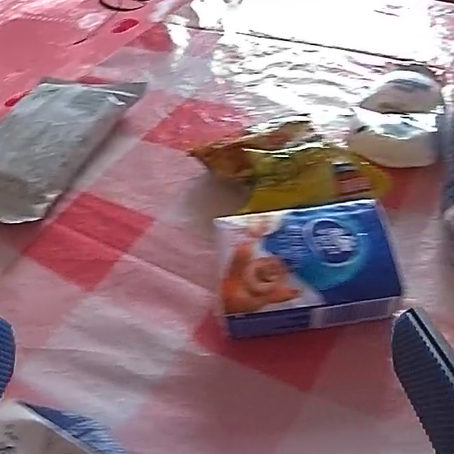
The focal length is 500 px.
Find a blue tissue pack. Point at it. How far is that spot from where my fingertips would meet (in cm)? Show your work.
Where the fingertips would meet: at (211, 318), depth ≈ 12.9 cm
Blue tissue pack: at (322, 265), depth ≈ 19.2 cm
Forward = object depth − fingertip depth = 19.2 − 12.9 = 6.3 cm
Right of the fingertips ≈ 4.4 cm
Down from the fingertips ≈ -0.4 cm
Total distance = √(forward² + right² + down²) = √(6.3² + 4.4² + (-0.4)²) = 7.7 cm
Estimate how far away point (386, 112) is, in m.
0.290
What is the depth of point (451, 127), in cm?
25.0
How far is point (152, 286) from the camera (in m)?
0.228
